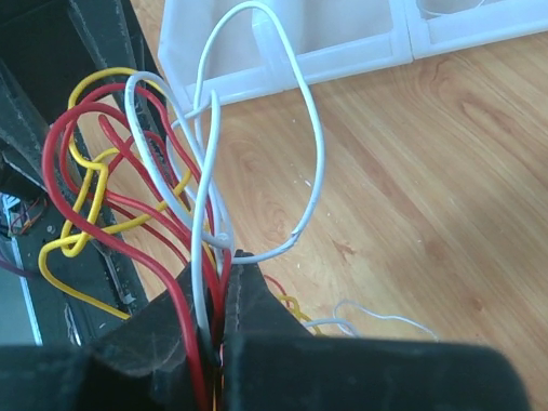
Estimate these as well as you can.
Tell me how far into the scene the spot at (191, 334) sits, measured from the camera. Report lengths in cm. 8.1 centimetres
Report the depth value at the spot at (328, 171). Report lengths in cm. 44.0 centimetres
Is the spot at (419, 148) more than 90 centimetres from where the picture was taken? Return a boolean. false
Estimate the true distance between the spot at (236, 158) and the spot at (419, 148). Report lengths in cm. 18.5 centimetres
